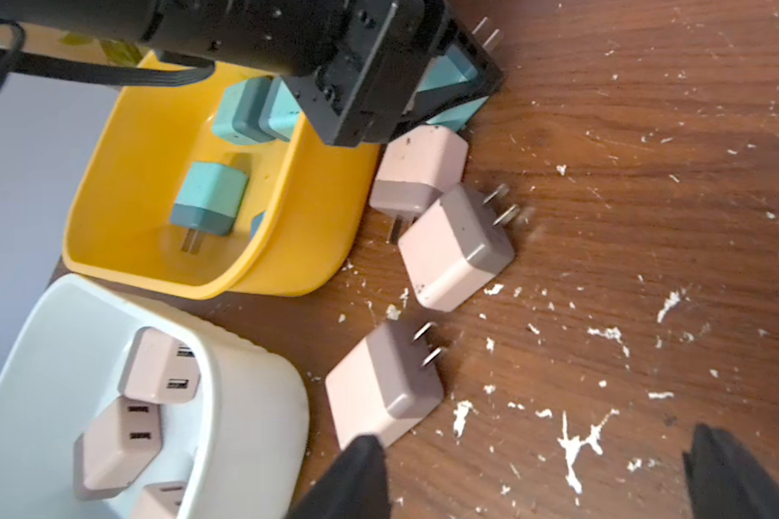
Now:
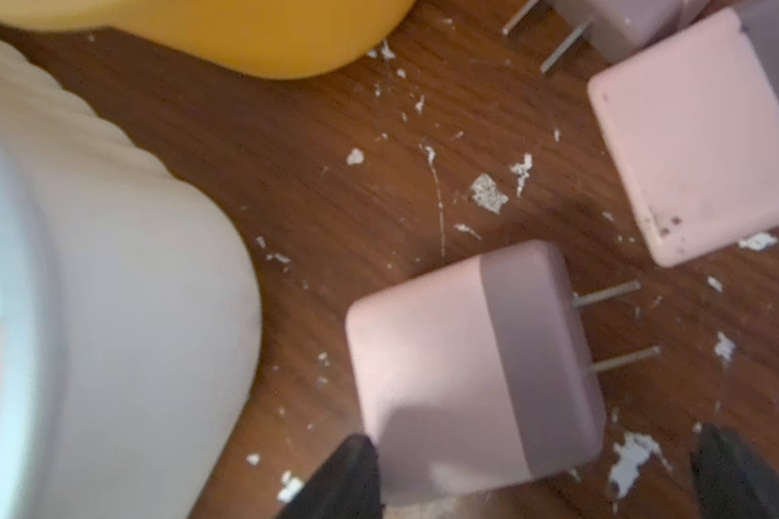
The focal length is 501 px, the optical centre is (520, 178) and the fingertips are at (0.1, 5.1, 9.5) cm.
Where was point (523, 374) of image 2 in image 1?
[383, 381]
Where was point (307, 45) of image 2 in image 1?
[302, 275]
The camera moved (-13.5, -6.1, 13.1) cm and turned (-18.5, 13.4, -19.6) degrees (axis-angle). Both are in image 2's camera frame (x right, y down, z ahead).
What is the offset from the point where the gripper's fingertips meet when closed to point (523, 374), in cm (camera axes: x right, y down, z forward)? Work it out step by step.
Same point in image 1: (383, 381)
Lens distortion: small
With the camera's turn undone = (383, 381) rotated by (18.5, -13.4, 19.6) degrees = (223, 144)
Parallax in x = 223 − 523 = -300 px
Pixels from centre = 223 − 520 = -297 px
Depth = (focal length × move right − pixels from centre × move ahead) ÷ parallax = (501 × (-13.5) − (-297) × 13.1) ÷ (-300) = (-6763.5 − (-3890.7)) ÷ (-300) = -2872.8 ÷ (-300) = 9.6 cm
Right of the camera ≈ 0.1 cm
Down from the camera ≈ 3.5 cm
Offset = (right, down, depth) − fingertips = (0.1, 3.5, 9.6) − (0.1, 5.1, 9.5) = (0.0, -1.6, 0.1) cm
Between the fingers? maybe
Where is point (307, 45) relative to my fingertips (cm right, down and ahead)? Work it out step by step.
Same point in image 1: (302, 275)
Lens distortion: small
With the camera's turn undone = (302, 275) rotated by (18.5, -13.4, 19.6) degrees = (145, 2)
Parallax in x = 145 − 307 = -162 px
Pixels from centre = 145 − 520 = -375 px
Depth = (focal length × move right − pixels from centre × move ahead) ÷ parallax = (501 × (-13.5) − (-375) × 13.1) ÷ (-162) = (-6763.5 − (-4912.5)) ÷ (-162) = -1851 ÷ (-162) = 11.4 cm
Right of the camera ≈ -4.9 cm
Down from the camera ≈ -2.8 cm
Offset = (right, down, depth) − fingertips = (-4.9, -2.8, 11.4) − (0.1, 5.1, 9.5) = (-5.0, -7.9, 1.9) cm
Between the fingers? no
